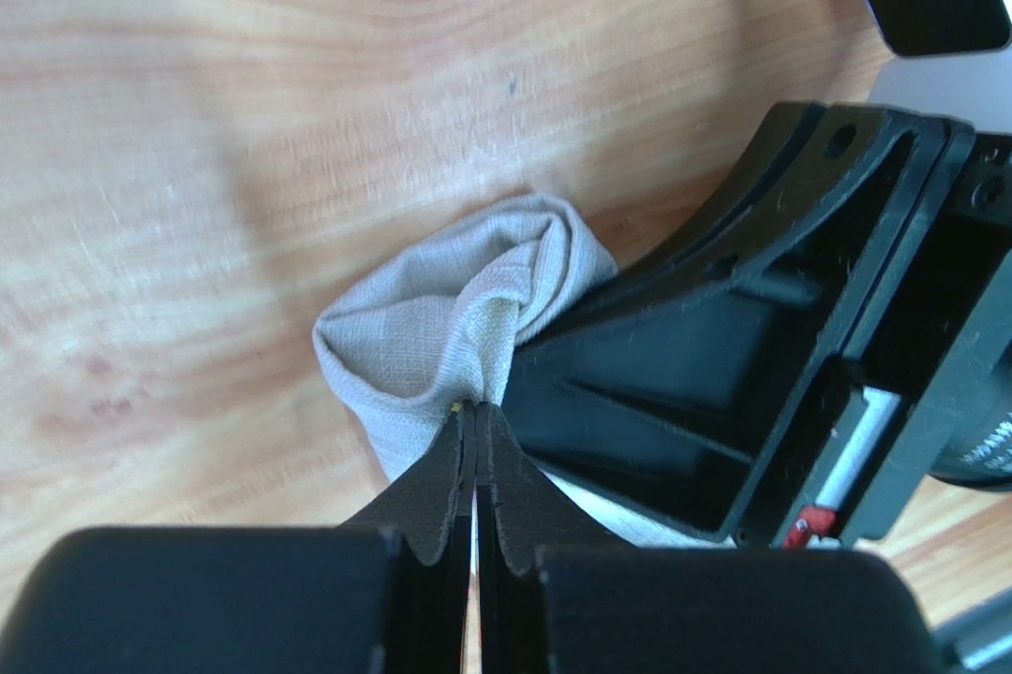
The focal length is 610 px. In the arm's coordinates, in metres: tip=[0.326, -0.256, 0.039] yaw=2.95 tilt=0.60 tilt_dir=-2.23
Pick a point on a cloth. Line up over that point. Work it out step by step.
Cloth: pixel (423, 329)
Where the gripper would land: (447, 375)
Error right in the picture ≈ -0.010 m
Error up in the picture ≈ 0.021 m
Picture right, in the arm's axes = (cos(yaw), sin(yaw)) = (cos(2.95), sin(2.95)) = (-0.982, 0.190)
Picture up, in the arm's axes = (-sin(yaw), cos(yaw)) = (-0.190, -0.982)
Move = error right × picture right + error up × picture up = -0.010 × (-0.982, 0.190) + 0.021 × (-0.190, -0.982) = (0.006, -0.023) m
New position = tip + move = (0.326, -0.256) + (0.006, -0.023) = (0.332, -0.279) m
Length of the move = √(0.006² + (-0.023)²) = 0.024 m
Lined up before the move (within 0.02 m)? 0.024 ≥ 0.02, so no
